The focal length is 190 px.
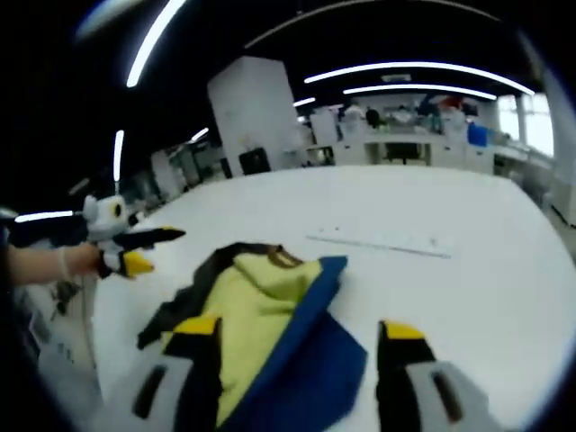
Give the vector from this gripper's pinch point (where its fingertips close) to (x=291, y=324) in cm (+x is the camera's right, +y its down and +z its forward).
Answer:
(-1.7, 3.5, 4.5)

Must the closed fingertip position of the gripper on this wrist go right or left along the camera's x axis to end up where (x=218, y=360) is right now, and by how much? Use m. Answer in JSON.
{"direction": "left", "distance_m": 0.054}

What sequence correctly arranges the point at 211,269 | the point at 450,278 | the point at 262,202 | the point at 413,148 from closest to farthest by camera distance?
the point at 450,278 < the point at 211,269 < the point at 262,202 < the point at 413,148

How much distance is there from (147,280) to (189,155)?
228.17 inches

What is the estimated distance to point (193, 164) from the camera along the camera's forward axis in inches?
191.56

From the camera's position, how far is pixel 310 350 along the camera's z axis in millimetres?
180

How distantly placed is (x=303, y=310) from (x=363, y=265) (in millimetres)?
150

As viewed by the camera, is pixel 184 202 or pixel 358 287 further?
pixel 184 202

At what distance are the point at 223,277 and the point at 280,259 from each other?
4.56 inches

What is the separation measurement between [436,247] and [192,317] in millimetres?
426

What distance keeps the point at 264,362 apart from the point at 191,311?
0.481 ft

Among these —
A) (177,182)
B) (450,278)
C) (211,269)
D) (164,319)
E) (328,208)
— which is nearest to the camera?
(450,278)

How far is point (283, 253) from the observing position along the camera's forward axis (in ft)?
1.166

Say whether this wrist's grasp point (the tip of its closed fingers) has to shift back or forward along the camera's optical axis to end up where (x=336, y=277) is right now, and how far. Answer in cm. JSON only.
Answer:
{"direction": "forward", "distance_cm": 9.0}

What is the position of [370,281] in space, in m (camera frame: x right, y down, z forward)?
(0.108, 0.070, 0.259)

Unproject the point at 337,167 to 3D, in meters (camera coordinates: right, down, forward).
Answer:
(0.199, -0.328, 0.892)

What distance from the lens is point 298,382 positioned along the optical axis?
0.148m

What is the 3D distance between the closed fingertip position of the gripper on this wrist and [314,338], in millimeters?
92

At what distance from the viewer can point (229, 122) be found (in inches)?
100.75

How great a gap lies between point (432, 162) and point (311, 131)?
159.0 cm

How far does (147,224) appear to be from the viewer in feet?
3.287

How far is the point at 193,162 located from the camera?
4.847 metres

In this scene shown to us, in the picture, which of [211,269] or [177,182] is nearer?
[211,269]

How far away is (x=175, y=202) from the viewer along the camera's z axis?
4.310 ft

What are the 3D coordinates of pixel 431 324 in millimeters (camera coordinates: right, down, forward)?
(162, 110, 167)

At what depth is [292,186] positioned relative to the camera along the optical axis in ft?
2.506

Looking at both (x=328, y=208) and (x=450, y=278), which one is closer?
(x=450, y=278)
